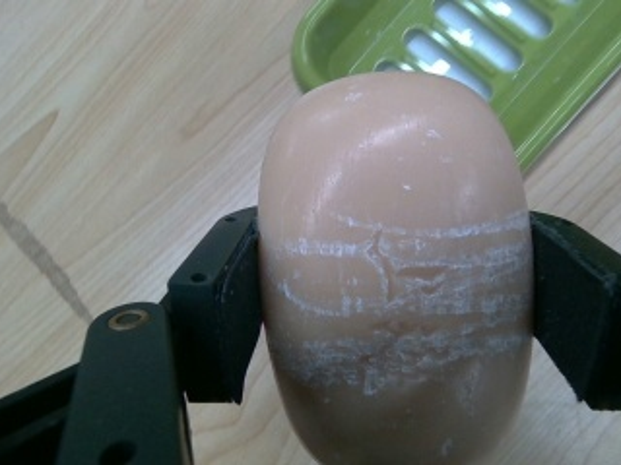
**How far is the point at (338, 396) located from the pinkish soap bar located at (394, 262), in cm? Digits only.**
2.6

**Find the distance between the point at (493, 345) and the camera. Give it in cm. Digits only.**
7.0

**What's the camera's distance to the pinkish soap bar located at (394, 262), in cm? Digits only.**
6.6

